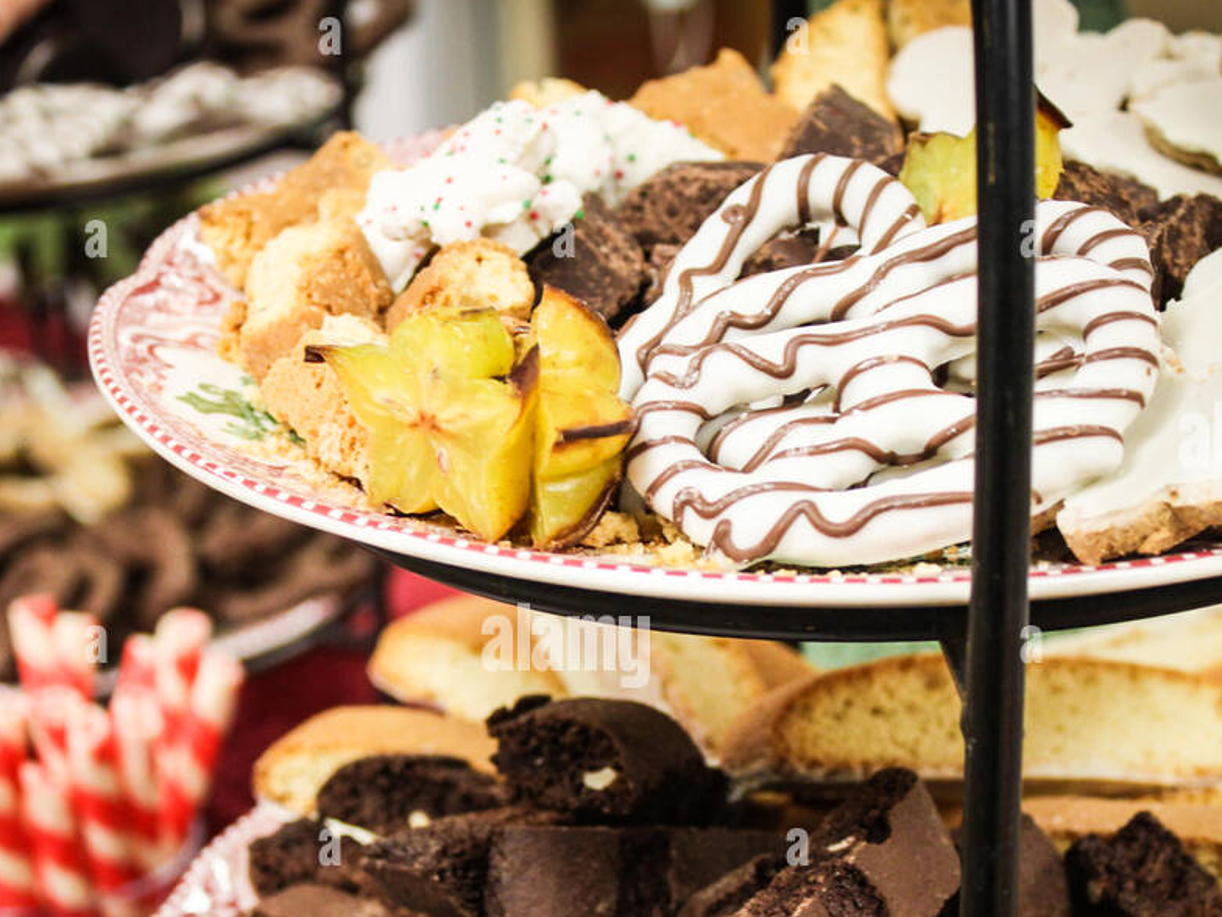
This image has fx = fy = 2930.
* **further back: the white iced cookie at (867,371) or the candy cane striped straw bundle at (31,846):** The candy cane striped straw bundle
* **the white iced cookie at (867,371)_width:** 9.2 cm
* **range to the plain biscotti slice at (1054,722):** 66.9 cm
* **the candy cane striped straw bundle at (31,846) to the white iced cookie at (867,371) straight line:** 32.6 cm
